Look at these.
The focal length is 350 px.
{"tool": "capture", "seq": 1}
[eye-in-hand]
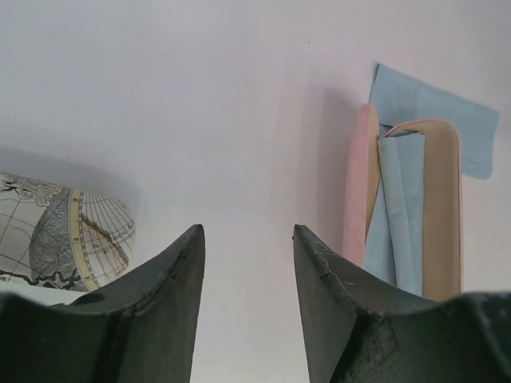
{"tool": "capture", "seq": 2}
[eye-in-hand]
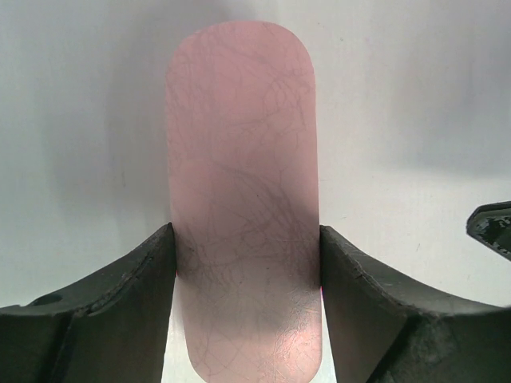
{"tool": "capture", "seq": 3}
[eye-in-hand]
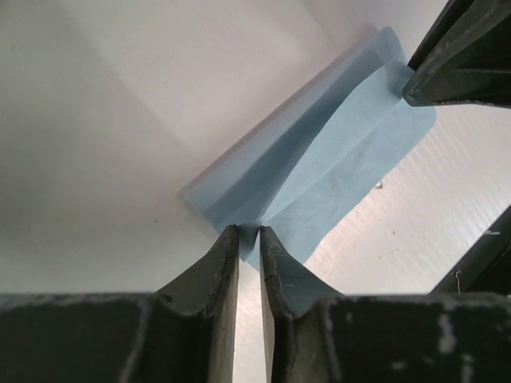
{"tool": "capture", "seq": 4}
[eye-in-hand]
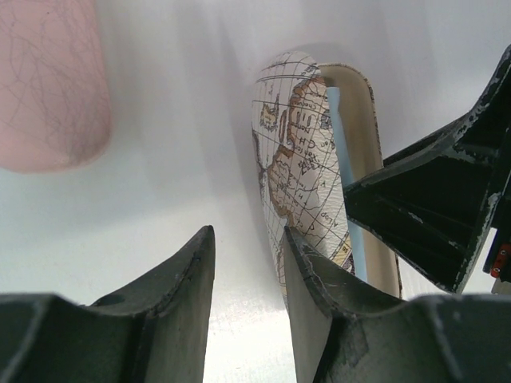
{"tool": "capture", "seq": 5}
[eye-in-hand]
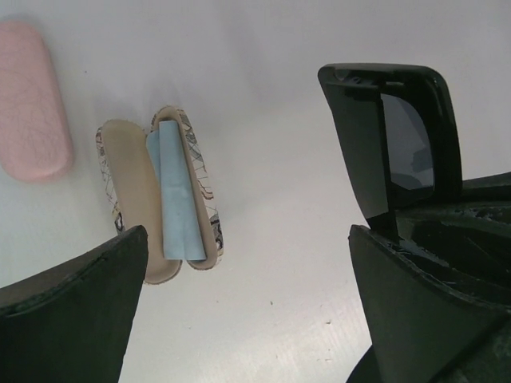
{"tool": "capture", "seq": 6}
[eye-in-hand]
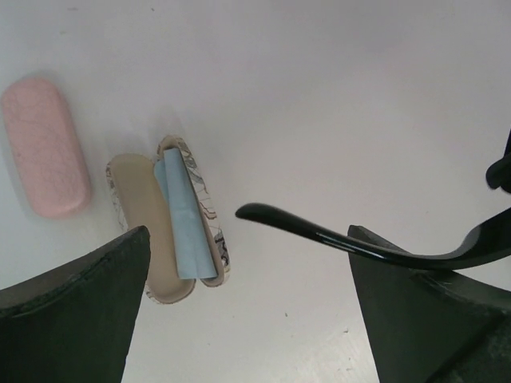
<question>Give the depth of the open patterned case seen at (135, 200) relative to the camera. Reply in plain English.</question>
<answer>Roughly 34.4 cm.</answer>
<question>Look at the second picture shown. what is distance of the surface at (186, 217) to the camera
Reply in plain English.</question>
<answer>Its depth is about 13.4 cm.</answer>
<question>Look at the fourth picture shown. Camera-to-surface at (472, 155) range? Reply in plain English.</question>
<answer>It's roughly 13.0 cm from the lens.</answer>
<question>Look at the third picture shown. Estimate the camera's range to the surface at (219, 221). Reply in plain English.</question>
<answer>16.7 cm.</answer>
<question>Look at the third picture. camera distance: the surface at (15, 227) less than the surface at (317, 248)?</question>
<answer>Yes.</answer>
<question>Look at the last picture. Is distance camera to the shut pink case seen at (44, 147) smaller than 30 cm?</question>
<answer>No.</answer>
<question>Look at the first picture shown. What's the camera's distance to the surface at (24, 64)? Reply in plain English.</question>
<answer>The depth is 24.4 cm.</answer>
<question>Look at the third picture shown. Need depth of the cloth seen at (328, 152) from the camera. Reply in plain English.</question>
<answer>The depth is 17.5 cm.</answer>
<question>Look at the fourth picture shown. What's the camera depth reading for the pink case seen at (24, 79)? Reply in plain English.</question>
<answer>Close to 14.4 cm.</answer>
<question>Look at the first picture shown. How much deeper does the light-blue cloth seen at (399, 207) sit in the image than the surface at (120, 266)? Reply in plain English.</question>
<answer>Close to 6.4 cm.</answer>
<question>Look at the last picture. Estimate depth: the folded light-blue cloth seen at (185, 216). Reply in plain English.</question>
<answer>It's about 35.6 cm away.</answer>
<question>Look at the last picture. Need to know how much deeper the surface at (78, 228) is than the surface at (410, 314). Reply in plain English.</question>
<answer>The surface at (78, 228) sits 28.6 cm further back.</answer>
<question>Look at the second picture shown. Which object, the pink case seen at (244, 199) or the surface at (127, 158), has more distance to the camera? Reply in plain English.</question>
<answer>The surface at (127, 158), I'd say.</answer>
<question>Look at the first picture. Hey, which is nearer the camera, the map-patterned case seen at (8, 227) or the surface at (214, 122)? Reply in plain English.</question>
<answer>The map-patterned case seen at (8, 227), by the look of it.</answer>
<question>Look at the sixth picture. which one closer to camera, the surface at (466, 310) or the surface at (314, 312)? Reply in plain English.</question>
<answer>The surface at (466, 310), it seems.</answer>
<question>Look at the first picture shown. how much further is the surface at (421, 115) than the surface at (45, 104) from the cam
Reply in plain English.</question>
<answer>Roughly 7.8 cm farther from the camera.</answer>
